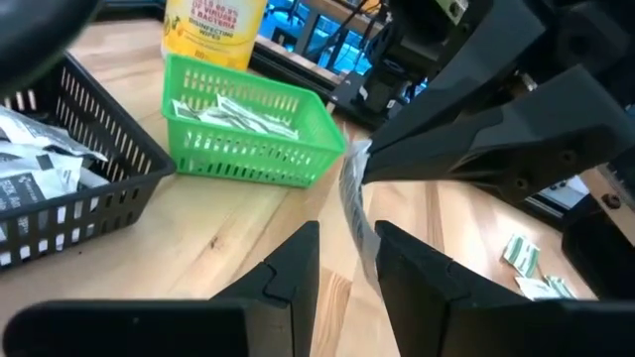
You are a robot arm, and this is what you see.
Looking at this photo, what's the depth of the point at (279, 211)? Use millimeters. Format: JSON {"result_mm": 275}
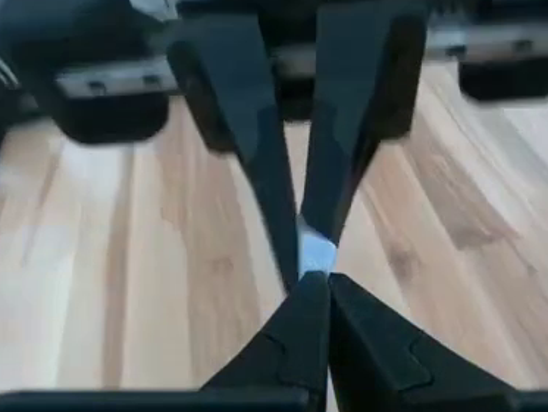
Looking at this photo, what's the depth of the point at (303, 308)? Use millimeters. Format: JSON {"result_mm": 85}
